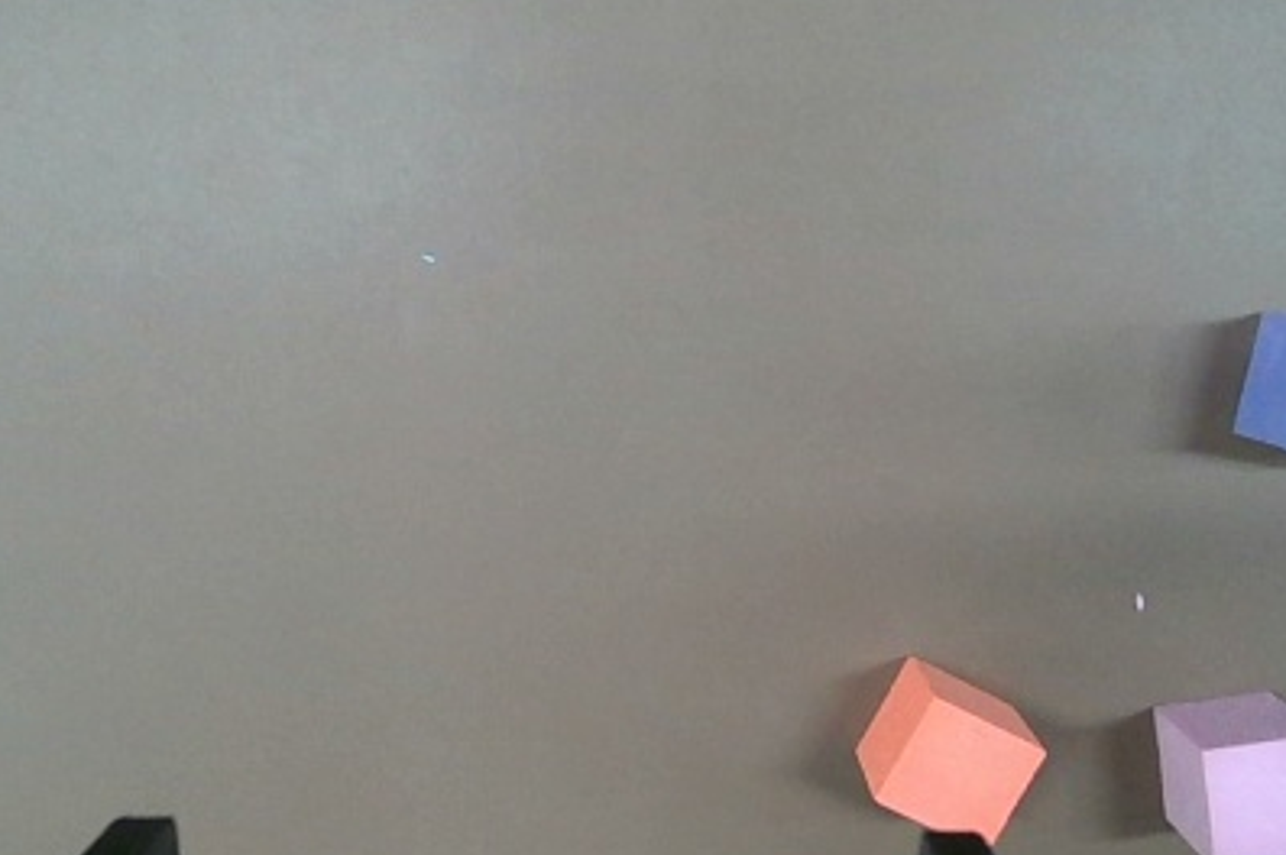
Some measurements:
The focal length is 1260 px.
Question: Which half of the picture (left or right) would you mask so that the pink block seen at (1242, 759) stays visible?
Answer: Left

Question: If a scanner moves across this frame left to right, which of the orange cube seen at (947, 752) or the pink block seen at (1242, 759) gets scanned earlier?
Answer: The orange cube

